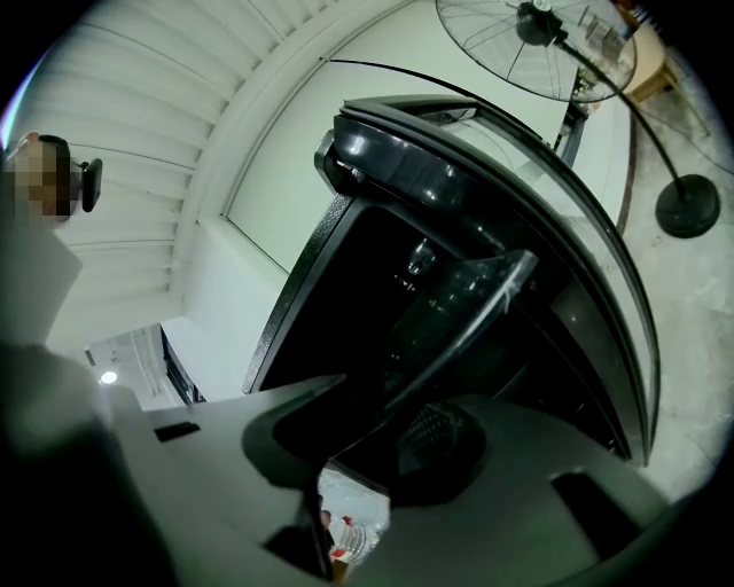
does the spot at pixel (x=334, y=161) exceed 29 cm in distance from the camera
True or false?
false
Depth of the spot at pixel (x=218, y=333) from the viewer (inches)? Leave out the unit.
49.3
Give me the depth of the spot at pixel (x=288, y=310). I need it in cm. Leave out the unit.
18.2
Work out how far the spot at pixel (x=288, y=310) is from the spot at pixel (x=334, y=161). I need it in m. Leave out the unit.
0.154
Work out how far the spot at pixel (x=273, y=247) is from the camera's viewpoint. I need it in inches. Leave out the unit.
46.1
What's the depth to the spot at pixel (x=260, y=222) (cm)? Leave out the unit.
117.6
